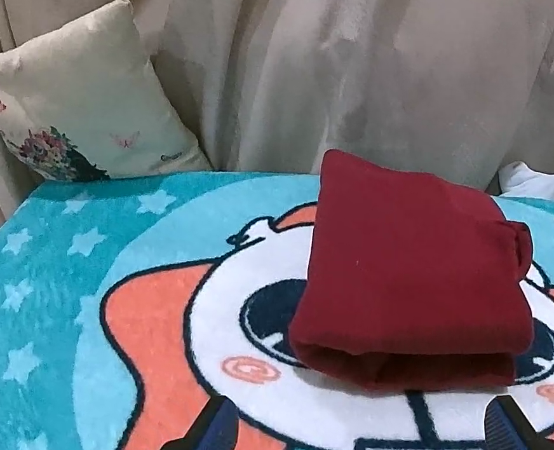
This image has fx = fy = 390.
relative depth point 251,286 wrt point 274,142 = -18.3 cm
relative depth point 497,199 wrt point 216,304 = 7.7 cm
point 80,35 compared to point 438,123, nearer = point 80,35
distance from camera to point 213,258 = 40.7 cm
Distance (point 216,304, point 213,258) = 6.3 cm
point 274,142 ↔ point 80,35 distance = 30.9 cm
